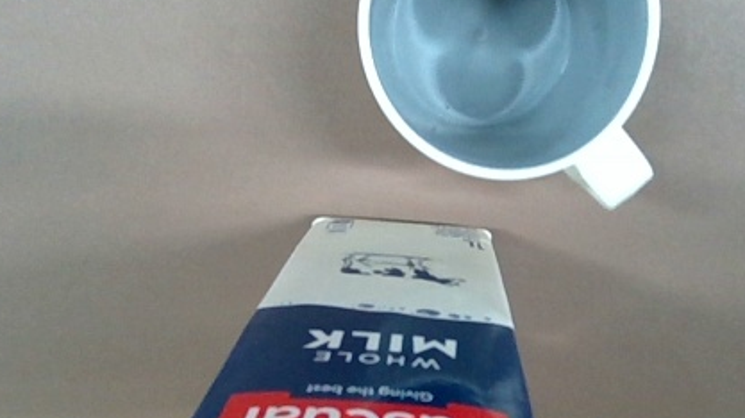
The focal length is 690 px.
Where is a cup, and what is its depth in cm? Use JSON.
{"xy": [511, 0], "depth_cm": 26.9}
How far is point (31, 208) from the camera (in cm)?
30.4
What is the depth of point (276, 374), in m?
0.155
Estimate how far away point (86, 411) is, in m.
0.337
